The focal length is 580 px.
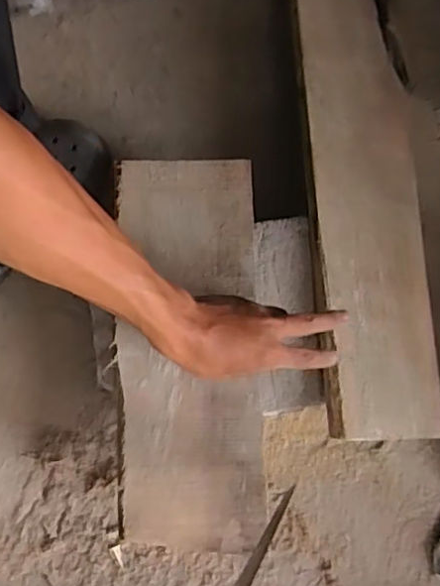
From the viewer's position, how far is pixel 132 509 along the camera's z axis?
55.3cm

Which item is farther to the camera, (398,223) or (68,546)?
(398,223)

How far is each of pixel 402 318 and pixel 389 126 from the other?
0.760ft

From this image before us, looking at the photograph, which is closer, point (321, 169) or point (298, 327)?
point (298, 327)

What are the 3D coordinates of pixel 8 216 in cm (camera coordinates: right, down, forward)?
(-12.0, -4.3, 31.9)

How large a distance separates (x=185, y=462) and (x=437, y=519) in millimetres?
291

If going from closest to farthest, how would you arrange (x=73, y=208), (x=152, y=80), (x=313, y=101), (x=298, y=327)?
(x=73, y=208) < (x=298, y=327) < (x=313, y=101) < (x=152, y=80)

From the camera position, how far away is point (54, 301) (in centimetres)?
66.9

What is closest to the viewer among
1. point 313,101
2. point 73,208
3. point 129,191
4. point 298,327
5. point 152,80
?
point 73,208

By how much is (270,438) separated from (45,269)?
1.245ft

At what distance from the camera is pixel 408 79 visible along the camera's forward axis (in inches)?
29.59

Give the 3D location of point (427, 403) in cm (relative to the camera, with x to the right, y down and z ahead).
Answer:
(21.7, 11.7, 64.1)

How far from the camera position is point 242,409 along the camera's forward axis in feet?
1.90

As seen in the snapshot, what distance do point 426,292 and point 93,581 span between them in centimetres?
48.3

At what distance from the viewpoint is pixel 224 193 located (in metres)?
0.62

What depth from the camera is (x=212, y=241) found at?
60.8 cm

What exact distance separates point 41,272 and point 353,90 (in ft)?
1.57

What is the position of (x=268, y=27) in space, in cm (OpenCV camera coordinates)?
(5.6, -32.4, 72.7)

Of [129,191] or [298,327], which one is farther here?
[129,191]

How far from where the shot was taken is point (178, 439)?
1.875ft

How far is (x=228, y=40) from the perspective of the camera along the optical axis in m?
0.75

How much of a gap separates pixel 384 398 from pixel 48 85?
1.800 ft

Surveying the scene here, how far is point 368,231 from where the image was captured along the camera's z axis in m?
0.66
